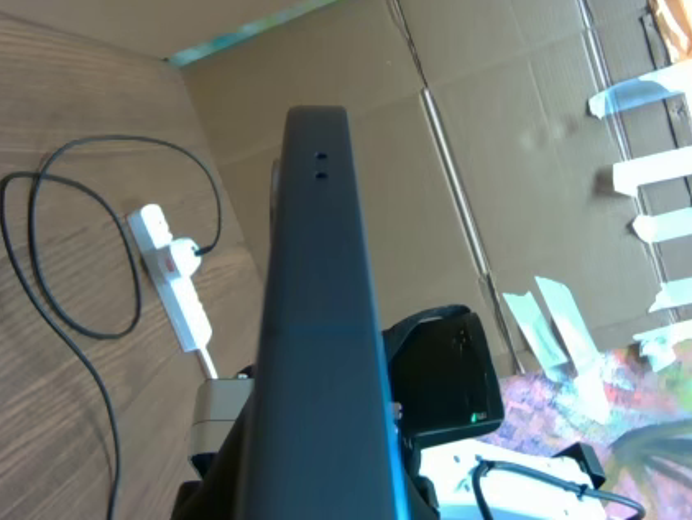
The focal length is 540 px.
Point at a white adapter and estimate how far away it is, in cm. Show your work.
Pixel: (171, 259)
Edges: (148, 204), (208, 340)
Span in the image = √((208 − 148)² + (340 − 204)²) = 149 px
Real span ≈ 20.7 cm
Distance from the camera = focal length × real span / span in the image = 540 × 20.7 / 149 = 75.0 cm
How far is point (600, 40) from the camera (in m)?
0.96
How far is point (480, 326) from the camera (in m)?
0.27
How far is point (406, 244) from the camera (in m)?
1.07
